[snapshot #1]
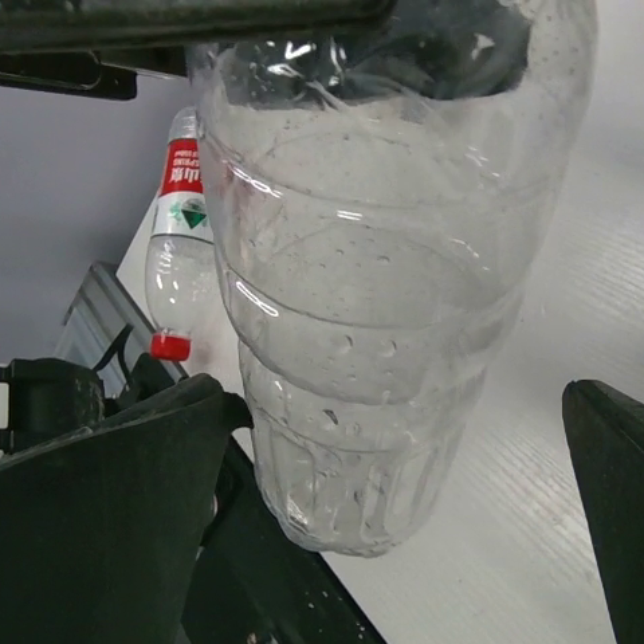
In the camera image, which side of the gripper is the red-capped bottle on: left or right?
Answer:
left
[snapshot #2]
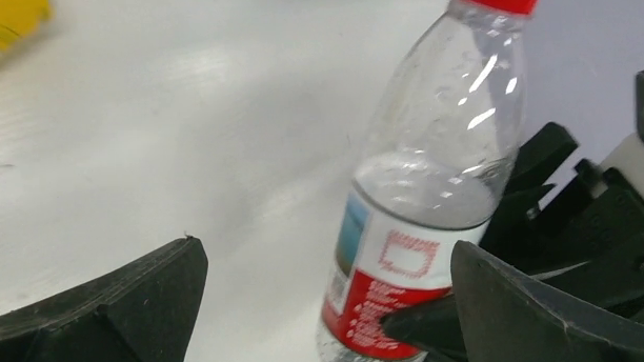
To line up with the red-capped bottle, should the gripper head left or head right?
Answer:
right
